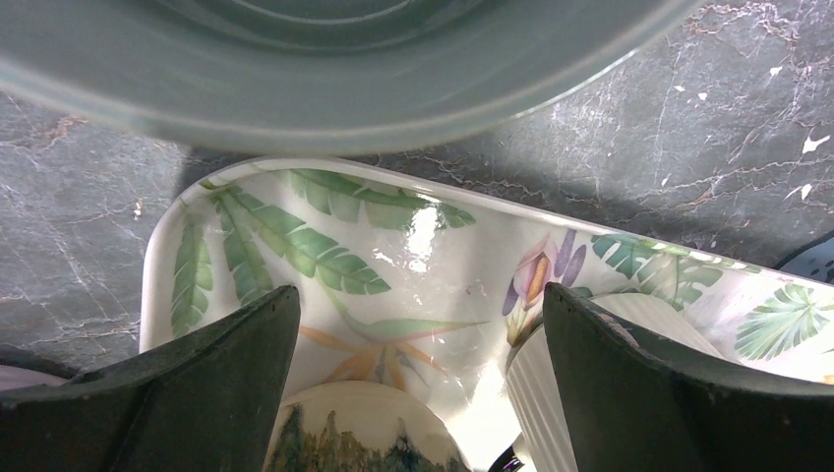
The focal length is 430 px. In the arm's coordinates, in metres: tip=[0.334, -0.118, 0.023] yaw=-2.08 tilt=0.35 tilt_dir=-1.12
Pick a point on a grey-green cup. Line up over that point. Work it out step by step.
Grey-green cup: pixel (314, 79)
Where the gripper would land: (413, 276)
Gap right in the picture ≈ -0.026 m
Gap up in the picture ≈ 0.070 m
Picture right, in the arm's axes = (cos(yaw), sin(yaw)) = (cos(-2.08), sin(-2.08)) = (-0.487, -0.873)
Picture up, in the arm's axes = (-sin(yaw), cos(yaw)) = (0.873, -0.487)
Move = gap right × picture right + gap up × picture up = -0.026 × (-0.487, -0.873) + 0.070 × (0.873, -0.487) = (0.074, -0.011) m
New position = tip + move = (0.334, -0.118) + (0.074, -0.011) = (0.408, -0.129) m
Length of the move = √(0.074² + (-0.011)²) = 0.075 m
Lined up to begin with (within 0.02 m)? 0.075 ≥ 0.02, so no
